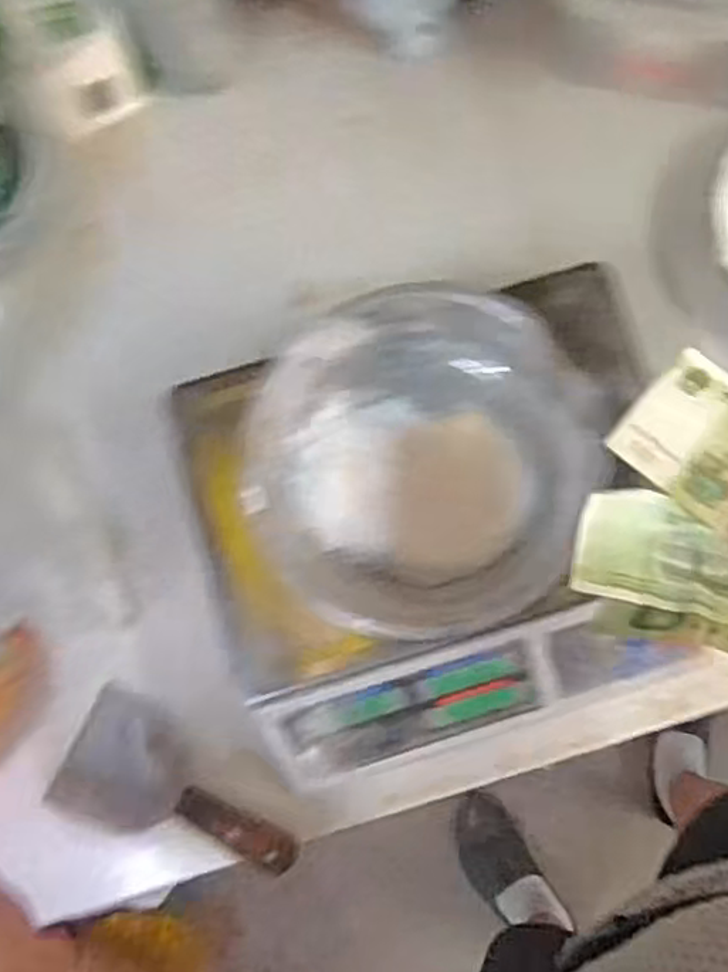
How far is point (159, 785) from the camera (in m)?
0.69
